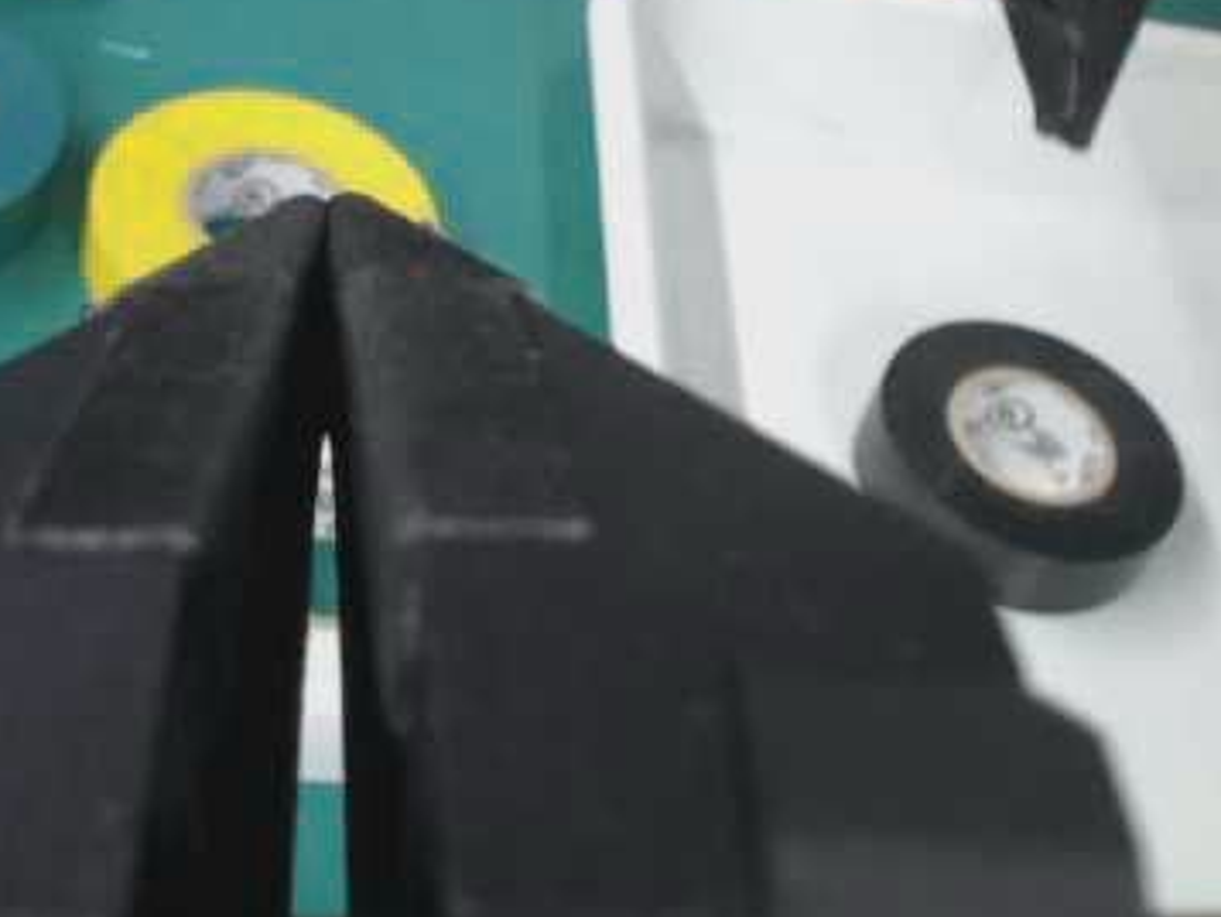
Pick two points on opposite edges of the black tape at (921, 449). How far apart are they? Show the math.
True size ≈ 6.4 cm
Edges: (899, 348), (1140, 556)
Apparent size = sqrt((1140 - 899)^2 + (556 - 348)^2) = 318 px
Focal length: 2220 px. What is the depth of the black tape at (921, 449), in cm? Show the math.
Depth = focal length * true size / apparent size = 2220 * 6.4 / 318 = 44.7 cm
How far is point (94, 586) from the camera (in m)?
0.065
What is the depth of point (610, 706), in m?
0.062
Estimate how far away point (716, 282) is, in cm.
51.4
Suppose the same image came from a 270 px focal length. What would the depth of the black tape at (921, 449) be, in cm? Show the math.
Depth = focal length * true size / apparent size = 270 * 6.4 / 318 = 5.4 cm
